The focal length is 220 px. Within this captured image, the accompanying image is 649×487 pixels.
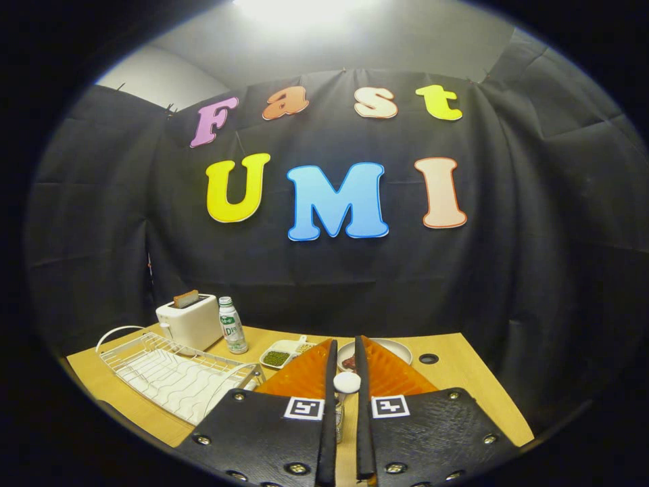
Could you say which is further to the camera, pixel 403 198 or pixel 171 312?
pixel 403 198

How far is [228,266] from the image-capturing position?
0.816m

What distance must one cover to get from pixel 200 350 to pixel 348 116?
41.48 inches

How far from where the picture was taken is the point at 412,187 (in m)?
0.704

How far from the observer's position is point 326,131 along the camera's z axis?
2.460 feet

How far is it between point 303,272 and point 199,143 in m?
0.875

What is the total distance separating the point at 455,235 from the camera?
2.229ft

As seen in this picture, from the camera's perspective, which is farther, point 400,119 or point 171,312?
point 400,119

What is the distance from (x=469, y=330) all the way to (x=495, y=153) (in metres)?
0.814

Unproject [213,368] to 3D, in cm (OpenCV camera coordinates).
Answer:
(-30.5, 36.3, 43.6)

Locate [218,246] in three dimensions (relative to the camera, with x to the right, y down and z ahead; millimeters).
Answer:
(-427, 10, 822)

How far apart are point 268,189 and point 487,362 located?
1204 mm

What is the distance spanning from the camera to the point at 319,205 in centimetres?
75.6

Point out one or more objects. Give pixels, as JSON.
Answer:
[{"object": "dish rack", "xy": [174, 372]}, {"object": "wooden table", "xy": [485, 399]}]

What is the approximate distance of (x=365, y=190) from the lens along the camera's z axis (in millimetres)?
731

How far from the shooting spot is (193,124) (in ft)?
2.833

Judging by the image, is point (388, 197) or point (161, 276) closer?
point (388, 197)

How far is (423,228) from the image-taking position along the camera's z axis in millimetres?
700
